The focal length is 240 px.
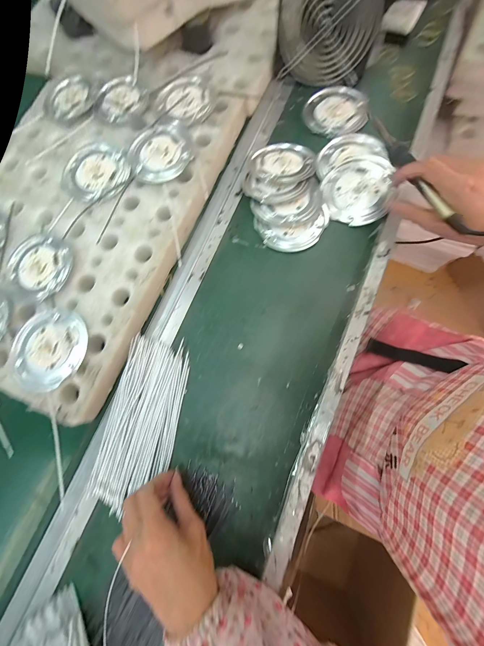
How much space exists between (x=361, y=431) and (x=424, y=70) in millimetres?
612

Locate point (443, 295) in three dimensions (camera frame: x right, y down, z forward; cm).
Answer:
(92.6, -12.7, 108.5)

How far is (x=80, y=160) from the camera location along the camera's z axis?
1.241 feet

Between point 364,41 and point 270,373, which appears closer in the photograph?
point 270,373

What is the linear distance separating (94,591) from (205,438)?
218 millimetres

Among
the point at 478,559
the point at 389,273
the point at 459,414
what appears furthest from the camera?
the point at 389,273

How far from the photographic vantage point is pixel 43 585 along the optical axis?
288 millimetres

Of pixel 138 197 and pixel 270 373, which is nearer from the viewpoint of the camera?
pixel 270 373

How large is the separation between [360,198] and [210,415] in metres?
0.377

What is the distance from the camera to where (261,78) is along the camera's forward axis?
393 mm

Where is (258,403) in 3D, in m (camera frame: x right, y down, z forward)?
(0.022, 0.105, 0.306)

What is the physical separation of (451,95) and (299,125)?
374mm

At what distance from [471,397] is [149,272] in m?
0.389

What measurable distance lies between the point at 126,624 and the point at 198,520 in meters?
0.161

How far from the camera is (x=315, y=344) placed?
0.317m

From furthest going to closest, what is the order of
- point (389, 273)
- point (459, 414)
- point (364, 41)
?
point (389, 273)
point (364, 41)
point (459, 414)

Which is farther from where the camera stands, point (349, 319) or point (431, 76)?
point (431, 76)

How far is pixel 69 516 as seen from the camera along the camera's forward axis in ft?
0.944

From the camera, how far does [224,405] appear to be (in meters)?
0.308

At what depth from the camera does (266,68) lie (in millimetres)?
399

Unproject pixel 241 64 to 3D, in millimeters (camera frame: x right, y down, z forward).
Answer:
(-1, -448, 409)

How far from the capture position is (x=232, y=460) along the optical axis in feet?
0.971

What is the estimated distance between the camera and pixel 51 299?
1.084 ft
